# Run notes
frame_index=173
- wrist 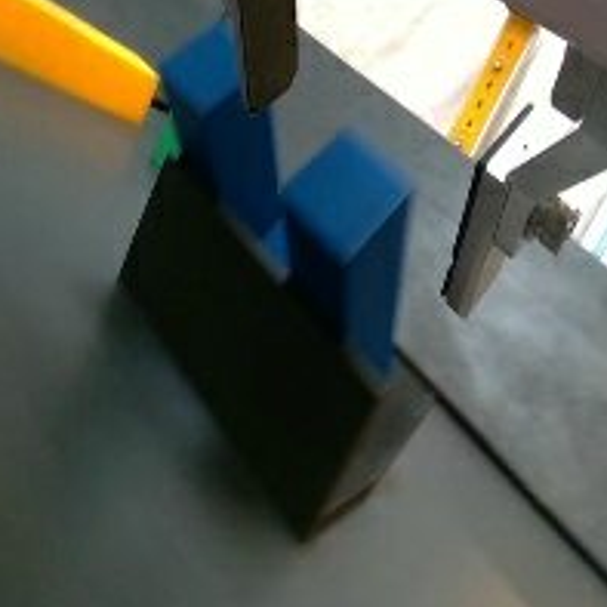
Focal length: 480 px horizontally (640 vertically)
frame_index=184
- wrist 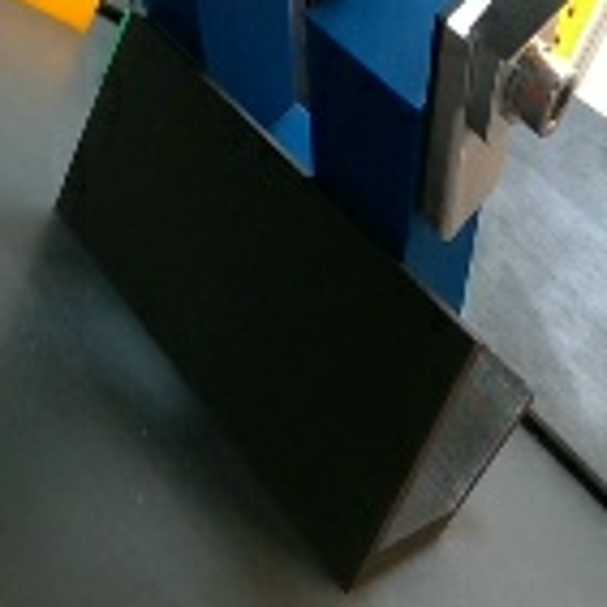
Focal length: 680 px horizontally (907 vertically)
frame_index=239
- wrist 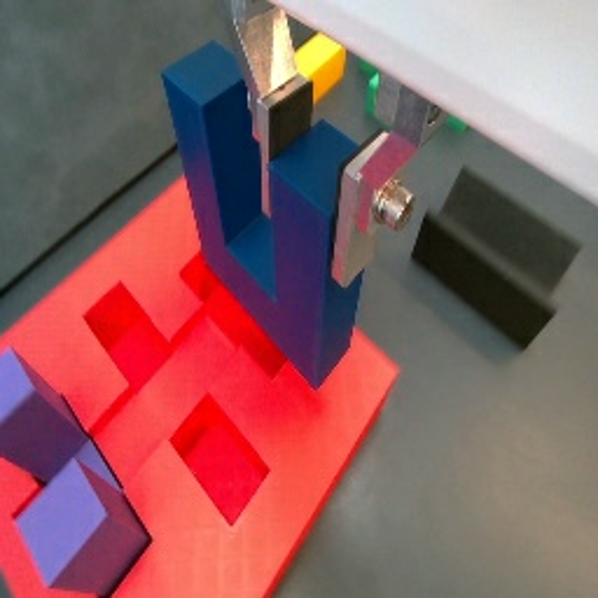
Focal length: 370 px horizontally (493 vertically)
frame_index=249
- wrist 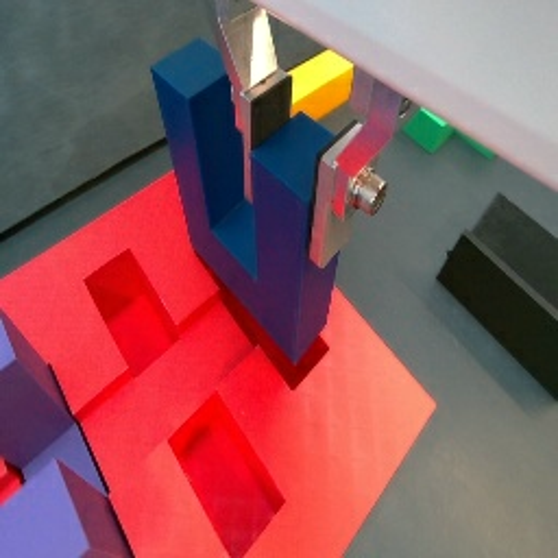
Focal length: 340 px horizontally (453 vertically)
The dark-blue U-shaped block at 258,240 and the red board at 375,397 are 0.107 m apart.
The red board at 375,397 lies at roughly 0.207 m from the camera.
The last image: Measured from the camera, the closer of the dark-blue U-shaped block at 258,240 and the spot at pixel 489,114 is the spot at pixel 489,114.
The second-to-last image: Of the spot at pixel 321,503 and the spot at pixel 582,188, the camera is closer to the spot at pixel 582,188.
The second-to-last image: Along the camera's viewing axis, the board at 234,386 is 0.253 m out.
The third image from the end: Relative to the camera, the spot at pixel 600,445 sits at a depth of 0.339 m.
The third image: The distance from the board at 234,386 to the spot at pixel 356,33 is 0.202 m.
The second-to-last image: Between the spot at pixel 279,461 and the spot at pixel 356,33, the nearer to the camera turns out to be the spot at pixel 356,33.
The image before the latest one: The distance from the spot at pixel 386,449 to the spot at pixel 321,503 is 0.078 m.
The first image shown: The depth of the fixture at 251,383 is 0.177 m.
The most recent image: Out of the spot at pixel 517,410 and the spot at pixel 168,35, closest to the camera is the spot at pixel 517,410.
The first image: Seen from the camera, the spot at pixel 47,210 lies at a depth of 0.221 m.
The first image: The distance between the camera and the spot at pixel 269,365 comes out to 0.174 m.
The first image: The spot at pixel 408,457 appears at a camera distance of 0.267 m.
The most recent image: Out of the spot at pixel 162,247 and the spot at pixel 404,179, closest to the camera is the spot at pixel 162,247.
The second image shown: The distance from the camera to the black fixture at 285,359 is 0.155 m.
